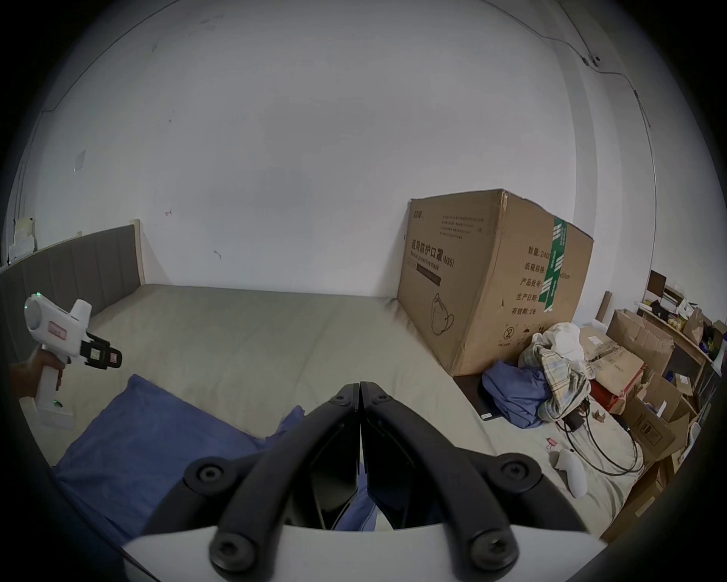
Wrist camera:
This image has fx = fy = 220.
Prompt: how far away is the surface at (477,375) from the surface at (380,236)
Response: around 72.7 cm

Prompt: Is the surface at (280,337) at a shallower depth than the surface at (525,280)? Answer yes or no.
Response: no

Prompt: Which one's further back, the surface at (485,341) or the surface at (392,208)?
Response: the surface at (392,208)

Prompt: How much distance separates the camera from the surface at (237,226)?
Response: around 87.8 cm

Prompt: Roughly how far is the surface at (392,208) from the surface at (237,226) in the actual scene?
Response: around 74.4 cm

Prompt: 220 cm: is the surface at (380,236) farther than that from the camera? Answer yes or no.
Response: no

